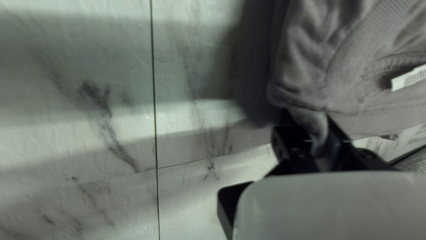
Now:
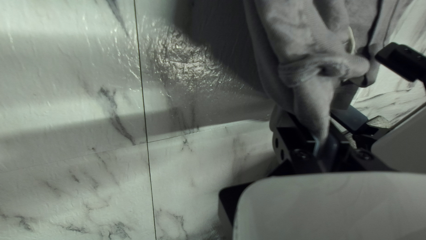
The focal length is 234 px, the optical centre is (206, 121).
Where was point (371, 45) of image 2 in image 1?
out of view
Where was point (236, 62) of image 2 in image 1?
hidden
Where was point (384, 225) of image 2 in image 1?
on the gripper
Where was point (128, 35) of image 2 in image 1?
out of view
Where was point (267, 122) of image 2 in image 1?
hidden
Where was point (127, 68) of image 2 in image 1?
[129, 50]
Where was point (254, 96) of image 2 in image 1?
hidden
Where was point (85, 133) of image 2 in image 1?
[61, 156]
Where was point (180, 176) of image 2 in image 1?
[199, 210]
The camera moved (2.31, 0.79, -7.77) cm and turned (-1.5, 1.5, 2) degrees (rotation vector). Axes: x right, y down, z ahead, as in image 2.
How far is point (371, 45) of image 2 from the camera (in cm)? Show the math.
Same point in image 1: out of view, so can't triangulate
Depth by eye ≈ 23.4 cm
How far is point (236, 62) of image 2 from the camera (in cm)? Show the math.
Same point in image 1: hidden, so can't triangulate
Depth by eye ≈ 21.8 cm
